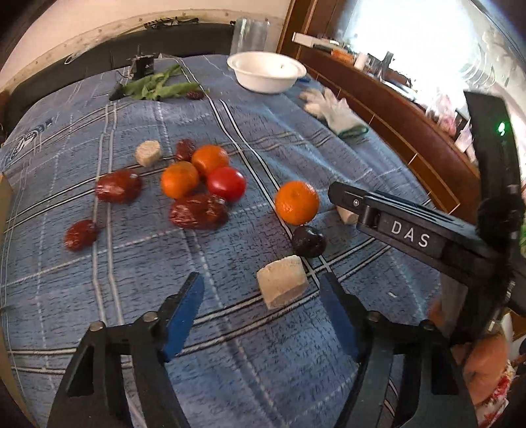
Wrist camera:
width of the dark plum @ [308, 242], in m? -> 0.028 m
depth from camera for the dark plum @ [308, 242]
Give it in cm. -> 14.3 cm
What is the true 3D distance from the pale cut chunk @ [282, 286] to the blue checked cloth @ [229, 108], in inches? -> 8.9 in
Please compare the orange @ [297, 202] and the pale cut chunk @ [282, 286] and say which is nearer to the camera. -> the pale cut chunk
